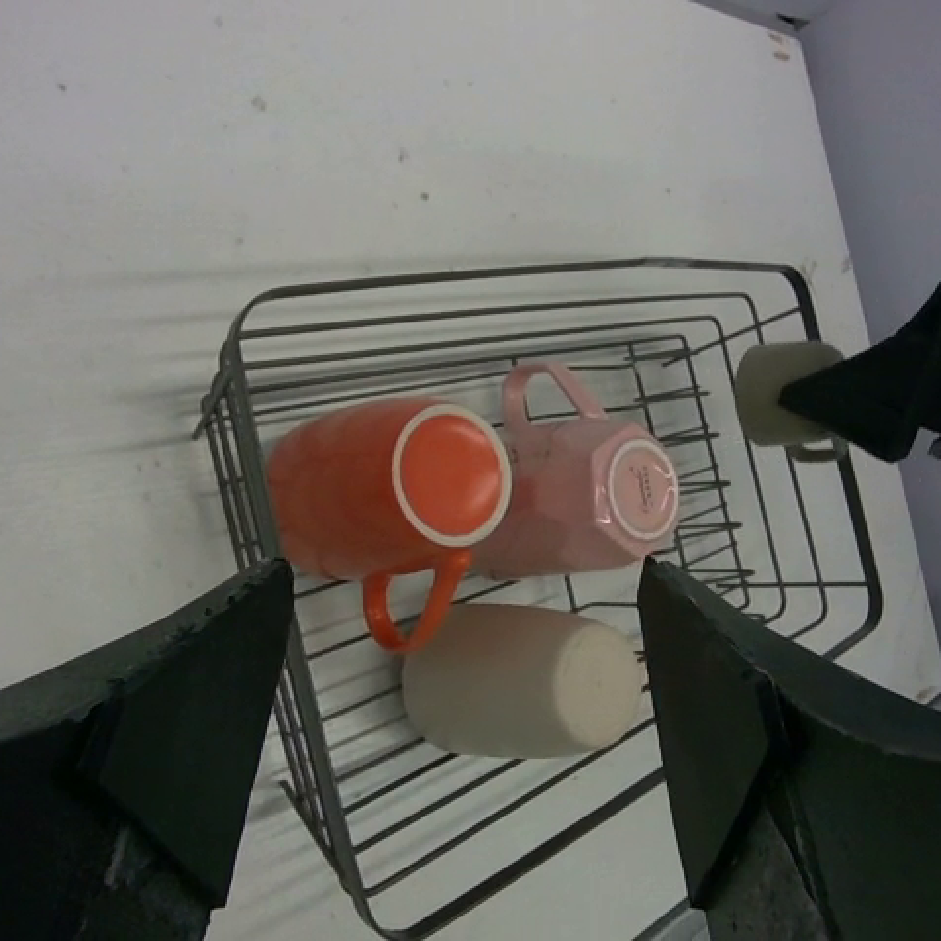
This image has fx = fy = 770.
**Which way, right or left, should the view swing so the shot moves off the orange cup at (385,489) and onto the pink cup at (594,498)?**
Right.

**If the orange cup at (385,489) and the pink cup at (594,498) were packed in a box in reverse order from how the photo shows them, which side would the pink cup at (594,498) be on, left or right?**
Left.

